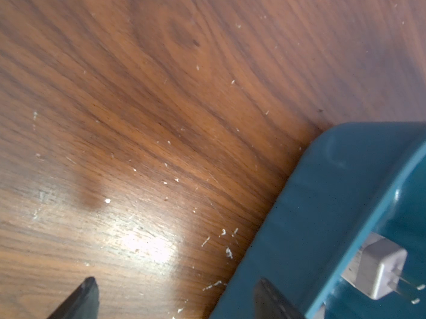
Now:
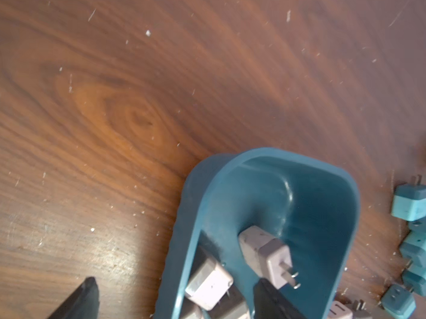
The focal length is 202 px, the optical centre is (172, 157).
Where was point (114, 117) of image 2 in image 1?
[142, 27]
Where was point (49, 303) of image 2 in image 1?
[51, 296]
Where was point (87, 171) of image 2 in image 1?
[99, 114]
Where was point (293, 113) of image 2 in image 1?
[394, 48]
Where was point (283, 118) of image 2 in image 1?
[379, 54]
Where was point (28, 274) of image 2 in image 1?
[20, 258]
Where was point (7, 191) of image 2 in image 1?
out of view
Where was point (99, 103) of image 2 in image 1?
[117, 0]
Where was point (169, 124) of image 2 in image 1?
[223, 48]
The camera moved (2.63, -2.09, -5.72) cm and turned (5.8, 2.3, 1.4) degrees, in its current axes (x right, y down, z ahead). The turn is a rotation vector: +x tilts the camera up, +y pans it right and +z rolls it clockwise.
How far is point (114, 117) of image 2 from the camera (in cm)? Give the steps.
Same point in image 1: (142, 27)
Lens distortion: small, but non-square pixels can throw off triangulation
Depth by eye ~ 16.6 cm
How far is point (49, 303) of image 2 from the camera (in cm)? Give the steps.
Same point in image 1: (51, 296)
Lens distortion: small, but non-square pixels can throw off triangulation
Depth by eye ~ 17.4 cm
